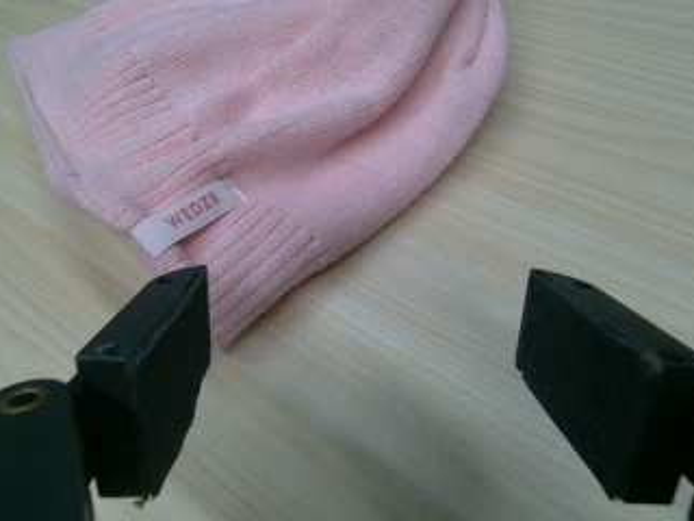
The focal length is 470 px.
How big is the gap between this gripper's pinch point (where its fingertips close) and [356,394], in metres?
0.040

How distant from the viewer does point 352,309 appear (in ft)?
0.495

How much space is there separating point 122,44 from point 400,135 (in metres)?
0.113

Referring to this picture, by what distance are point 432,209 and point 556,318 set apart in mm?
89

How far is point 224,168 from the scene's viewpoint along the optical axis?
0.149 meters

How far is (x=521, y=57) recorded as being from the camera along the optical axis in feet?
0.708

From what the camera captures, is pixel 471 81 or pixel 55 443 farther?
pixel 471 81

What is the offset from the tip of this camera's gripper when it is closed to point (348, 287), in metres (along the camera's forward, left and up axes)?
(0.042, 0.002, -0.002)

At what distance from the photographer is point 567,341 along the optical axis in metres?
0.084

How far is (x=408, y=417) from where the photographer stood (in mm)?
132

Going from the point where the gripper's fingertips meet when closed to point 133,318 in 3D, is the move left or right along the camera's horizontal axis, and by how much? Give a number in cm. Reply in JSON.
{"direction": "left", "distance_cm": 3.5}

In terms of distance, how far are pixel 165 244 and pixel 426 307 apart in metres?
0.080

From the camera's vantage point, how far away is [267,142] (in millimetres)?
154

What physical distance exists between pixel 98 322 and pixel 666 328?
0.578ft

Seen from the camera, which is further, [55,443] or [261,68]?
[261,68]

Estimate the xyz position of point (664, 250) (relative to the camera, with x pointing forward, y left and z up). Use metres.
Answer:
(0.156, -0.101, 0.003)

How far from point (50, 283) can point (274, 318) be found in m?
0.084

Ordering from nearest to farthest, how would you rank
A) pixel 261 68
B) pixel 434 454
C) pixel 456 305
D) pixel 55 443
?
pixel 55 443 < pixel 434 454 < pixel 456 305 < pixel 261 68

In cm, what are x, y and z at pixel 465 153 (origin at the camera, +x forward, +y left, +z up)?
(18.4, -4.5, 4.1)

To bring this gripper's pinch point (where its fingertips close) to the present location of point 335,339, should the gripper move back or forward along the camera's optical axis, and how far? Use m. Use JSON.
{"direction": "forward", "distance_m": 0.033}

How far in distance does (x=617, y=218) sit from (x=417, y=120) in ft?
0.248

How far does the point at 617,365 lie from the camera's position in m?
0.072

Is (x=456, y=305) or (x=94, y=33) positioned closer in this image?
(x=456, y=305)

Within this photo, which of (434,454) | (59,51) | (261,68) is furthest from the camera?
(59,51)

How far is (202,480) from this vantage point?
0.410ft

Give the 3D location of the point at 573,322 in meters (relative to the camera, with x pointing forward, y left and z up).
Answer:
(0.082, -0.038, -0.010)

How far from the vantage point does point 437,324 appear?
146 millimetres
